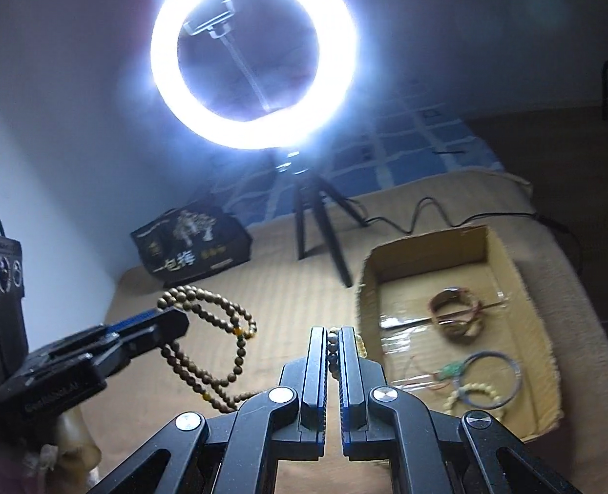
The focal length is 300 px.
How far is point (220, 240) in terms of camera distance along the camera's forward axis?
0.567 m

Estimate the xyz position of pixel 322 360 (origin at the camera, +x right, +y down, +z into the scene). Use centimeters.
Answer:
(0.6, 4.0, 10.0)

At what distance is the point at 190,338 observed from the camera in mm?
493

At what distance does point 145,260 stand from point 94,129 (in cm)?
52.5

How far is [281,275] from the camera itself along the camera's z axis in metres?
0.521

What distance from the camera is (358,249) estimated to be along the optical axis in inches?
19.29

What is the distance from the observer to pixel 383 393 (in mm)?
77

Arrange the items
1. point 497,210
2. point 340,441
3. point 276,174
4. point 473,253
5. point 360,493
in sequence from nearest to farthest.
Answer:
point 360,493
point 340,441
point 473,253
point 497,210
point 276,174

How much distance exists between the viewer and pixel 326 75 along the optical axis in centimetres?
29.3

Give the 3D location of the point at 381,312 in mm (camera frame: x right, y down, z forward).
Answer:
(98, 83, 367)

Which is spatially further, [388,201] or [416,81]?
[416,81]

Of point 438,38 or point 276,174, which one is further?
point 438,38

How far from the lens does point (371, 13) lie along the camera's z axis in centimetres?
112.1

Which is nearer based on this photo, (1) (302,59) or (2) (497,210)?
(1) (302,59)

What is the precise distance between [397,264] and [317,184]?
156 mm

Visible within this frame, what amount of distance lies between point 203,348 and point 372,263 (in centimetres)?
30.5

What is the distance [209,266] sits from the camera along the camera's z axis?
23.45 inches

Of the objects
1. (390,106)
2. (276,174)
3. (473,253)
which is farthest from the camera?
(390,106)

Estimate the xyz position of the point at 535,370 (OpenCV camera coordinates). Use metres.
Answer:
(0.219, 0.118, 0.206)

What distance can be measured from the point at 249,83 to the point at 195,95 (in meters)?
0.080

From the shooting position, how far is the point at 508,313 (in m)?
0.284

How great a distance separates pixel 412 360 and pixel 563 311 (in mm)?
203

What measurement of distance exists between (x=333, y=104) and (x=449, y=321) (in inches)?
10.90
